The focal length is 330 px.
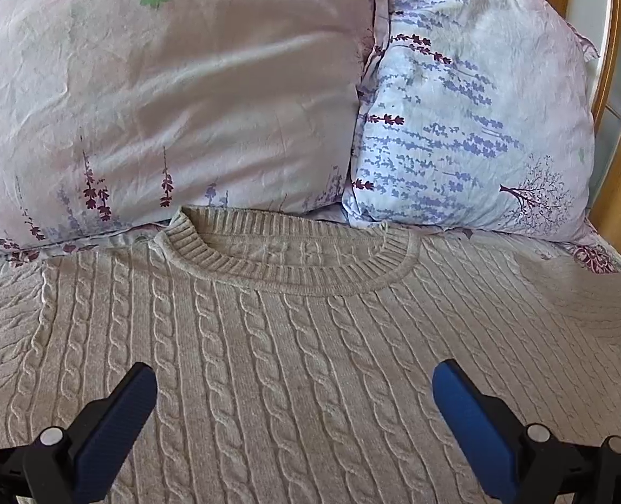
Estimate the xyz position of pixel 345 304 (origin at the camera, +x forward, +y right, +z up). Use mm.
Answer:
(226, 24, -36)

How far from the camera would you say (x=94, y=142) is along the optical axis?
0.183 metres

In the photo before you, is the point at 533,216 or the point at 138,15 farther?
the point at 533,216

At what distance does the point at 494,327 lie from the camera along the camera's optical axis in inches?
8.74

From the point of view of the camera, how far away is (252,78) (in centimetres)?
21.9

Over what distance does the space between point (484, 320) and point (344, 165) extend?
0.605 ft

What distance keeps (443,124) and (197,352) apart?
0.282 metres

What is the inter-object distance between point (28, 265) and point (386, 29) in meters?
0.376

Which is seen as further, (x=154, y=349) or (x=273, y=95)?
(x=273, y=95)

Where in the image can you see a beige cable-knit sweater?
(275, 353)

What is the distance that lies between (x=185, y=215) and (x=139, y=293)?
0.078 metres

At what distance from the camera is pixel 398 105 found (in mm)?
278

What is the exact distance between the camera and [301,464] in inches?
5.15

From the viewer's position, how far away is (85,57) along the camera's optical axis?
151mm

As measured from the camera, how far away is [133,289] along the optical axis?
0.663 ft

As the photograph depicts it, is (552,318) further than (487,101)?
No

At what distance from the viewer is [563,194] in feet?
1.047

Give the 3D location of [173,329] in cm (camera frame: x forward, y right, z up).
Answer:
(18.5, -8.2, -4.6)
